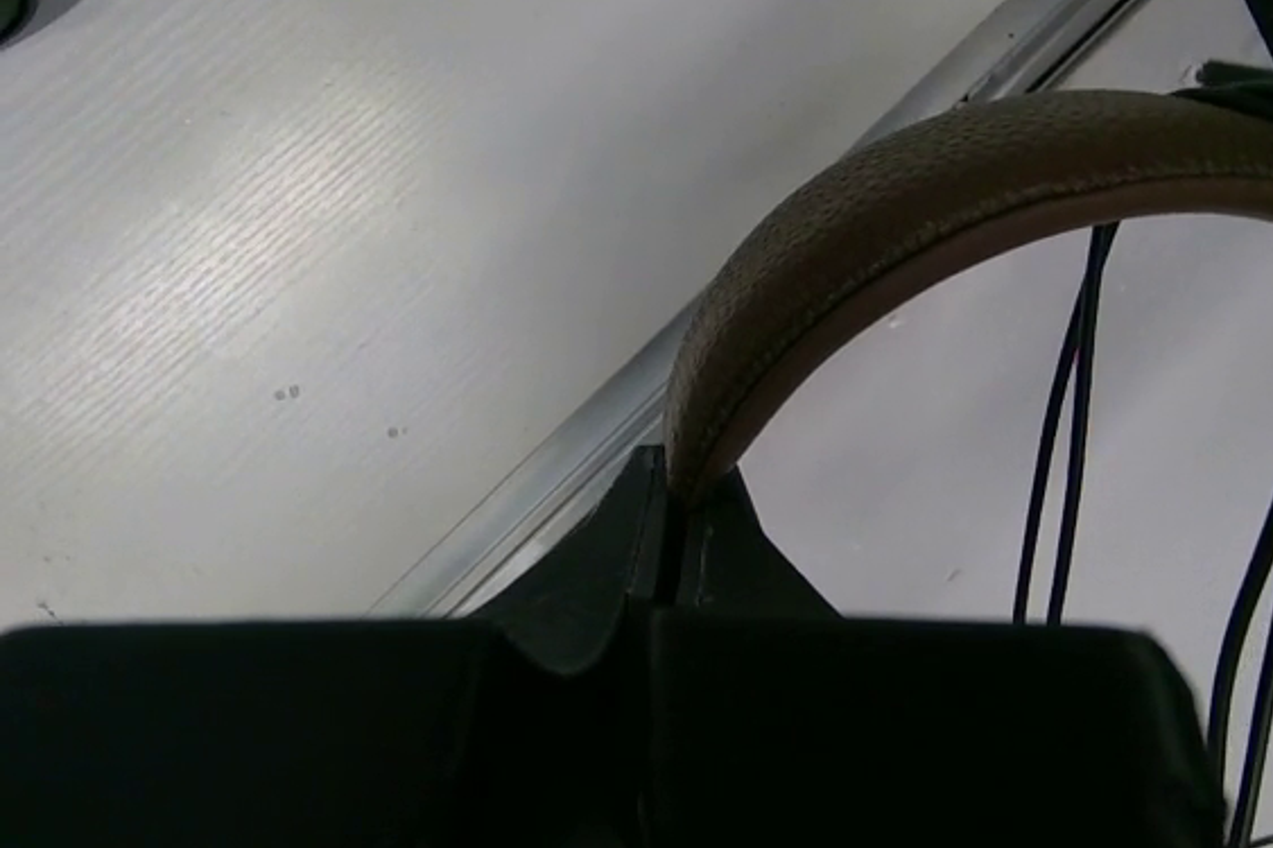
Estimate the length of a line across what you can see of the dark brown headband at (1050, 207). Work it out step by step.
Real span ≈ 7.6 cm
Edge pixels: (675, 370), (1254, 120)
Span in the image = √((1254 − 675)² + (370 − 120)²) = 631 px
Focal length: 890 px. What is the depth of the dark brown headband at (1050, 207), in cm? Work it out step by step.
Depth = focal length × real span ÷ span in the image = 890 × 7.6 ÷ 631 = 10.7 cm
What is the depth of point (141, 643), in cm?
3.4
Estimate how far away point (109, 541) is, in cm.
32.4
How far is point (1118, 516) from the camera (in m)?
0.454
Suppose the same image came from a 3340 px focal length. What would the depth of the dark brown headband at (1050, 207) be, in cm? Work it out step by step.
Depth = focal length × real span ÷ span in the image = 3340 × 7.6 ÷ 631 = 40.2 cm
